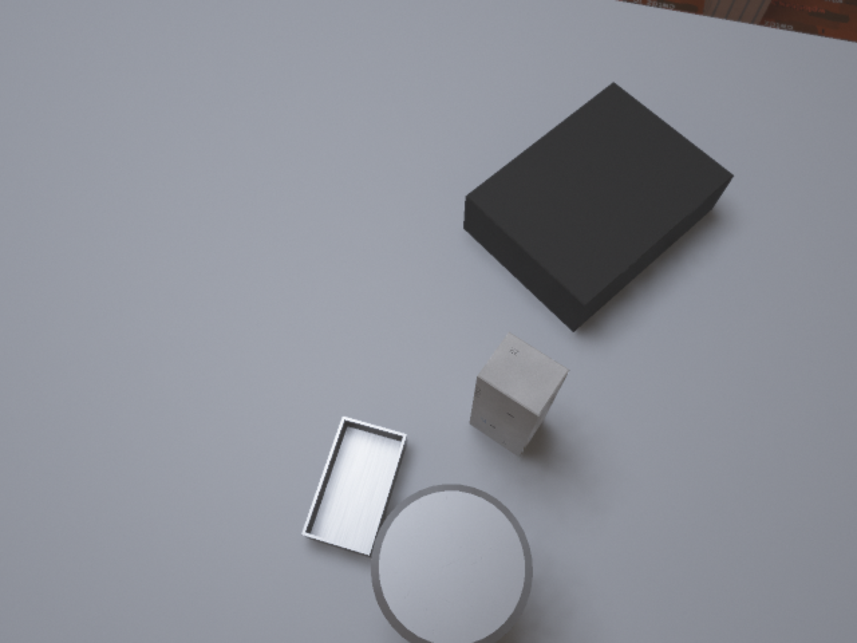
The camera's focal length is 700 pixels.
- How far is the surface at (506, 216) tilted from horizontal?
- 0 degrees
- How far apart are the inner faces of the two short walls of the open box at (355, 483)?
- 7.1 centimeters
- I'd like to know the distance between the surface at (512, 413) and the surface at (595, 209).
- 16.5 centimeters
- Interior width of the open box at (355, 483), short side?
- 3.9 centimeters
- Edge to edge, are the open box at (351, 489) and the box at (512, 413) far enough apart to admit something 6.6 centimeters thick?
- no
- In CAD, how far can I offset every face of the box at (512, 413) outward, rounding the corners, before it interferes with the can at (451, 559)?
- 4.9 centimeters
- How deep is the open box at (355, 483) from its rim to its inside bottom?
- 1.7 centimeters
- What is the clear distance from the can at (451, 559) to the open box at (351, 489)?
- 1.0 centimeters
